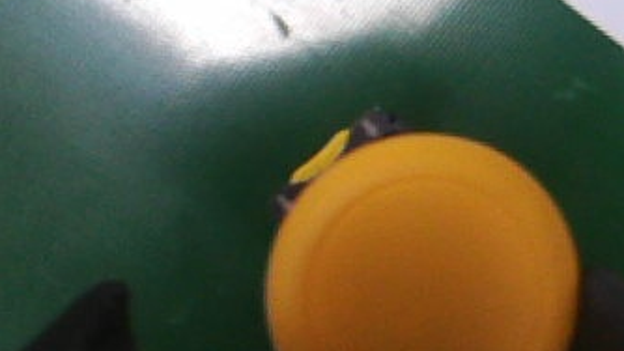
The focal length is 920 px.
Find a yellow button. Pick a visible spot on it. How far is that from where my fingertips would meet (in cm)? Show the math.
Where the fingertips would meet: at (372, 350), depth ≈ 11.7 cm
Yellow button: at (423, 292), depth ≈ 10.7 cm
Forward = object depth - fingertip depth = 10.7 - 11.7 = -1.0 cm
Right of the fingertips ≈ 0.6 cm
Down from the fingertips ≈ -0.9 cm
Straight-line distance = √(forward² + right² + down²) = √((-1.0)² + 0.6² + (-0.9)²) = 1.5 cm
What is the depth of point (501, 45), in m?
0.186
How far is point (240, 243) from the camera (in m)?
0.183
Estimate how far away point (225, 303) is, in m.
0.183
